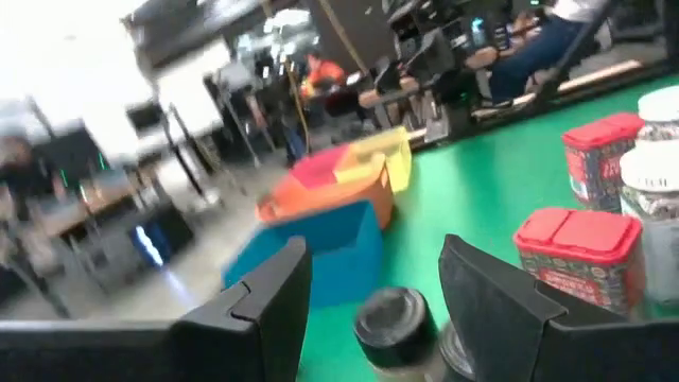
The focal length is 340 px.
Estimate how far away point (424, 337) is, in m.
0.19
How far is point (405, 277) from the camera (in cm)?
39.7
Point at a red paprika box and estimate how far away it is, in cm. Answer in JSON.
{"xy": [578, 245], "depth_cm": 22.0}
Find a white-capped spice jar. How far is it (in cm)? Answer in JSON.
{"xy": [649, 195], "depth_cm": 23.2}
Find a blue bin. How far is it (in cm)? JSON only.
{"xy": [341, 232], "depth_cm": 49.1}
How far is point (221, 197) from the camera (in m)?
4.02
